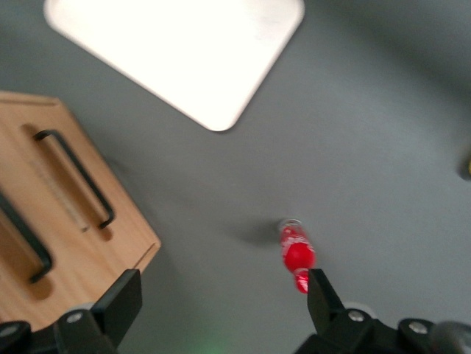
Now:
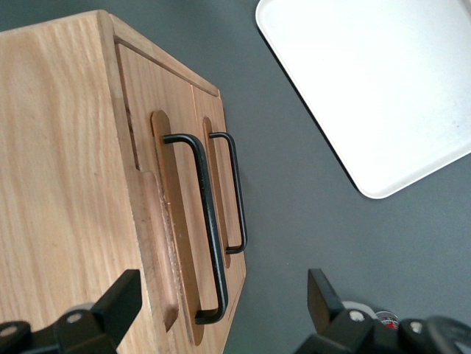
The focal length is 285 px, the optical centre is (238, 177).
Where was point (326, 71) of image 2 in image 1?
[134, 42]
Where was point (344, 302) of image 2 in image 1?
[250, 229]
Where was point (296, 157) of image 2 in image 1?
[149, 125]
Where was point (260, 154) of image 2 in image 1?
[119, 137]
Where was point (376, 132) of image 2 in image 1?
[200, 74]
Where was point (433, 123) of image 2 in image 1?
[239, 46]
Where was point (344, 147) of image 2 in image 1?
[182, 99]
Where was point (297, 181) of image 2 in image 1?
[160, 145]
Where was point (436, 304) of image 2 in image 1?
[320, 195]
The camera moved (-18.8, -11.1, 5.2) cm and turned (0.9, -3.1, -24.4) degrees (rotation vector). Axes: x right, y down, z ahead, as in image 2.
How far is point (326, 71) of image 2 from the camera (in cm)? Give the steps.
Same point in image 1: (134, 42)
Lens distortion: small
Corrected for the turn = (134, 42) rotated by (-0.9, 3.1, 24.4) degrees = (214, 22)
Shift in x = 214 − 326 = -112 px
Pixels from centre = 214 − 238 = -24 px
Depth = (focal length × move right − pixels from centre × move ahead) ÷ shift = (285 × (-18.8) − (-24) × 5.2) ÷ (-112) = (-5358 − (-124.8)) ÷ (-112) = -5233.2 ÷ (-112) = 46.7 cm
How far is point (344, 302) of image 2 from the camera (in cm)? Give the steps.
Same point in image 1: (250, 229)
Lens distortion: small
Corrected for the turn = (250, 229) rotated by (-0.9, 3.1, 24.4) degrees = (241, 237)
Shift in x = 241 − 344 = -103 px
Pixels from centre = 241 − 238 = 3 px
Depth = (focal length × move right − pixels from centre × move ahead) ÷ shift = (285 × (-18.8) − 3 × 5.2) ÷ (-103) = (-5358 − 15.6) ÷ (-103) = -5373.6 ÷ (-103) = 52.2 cm
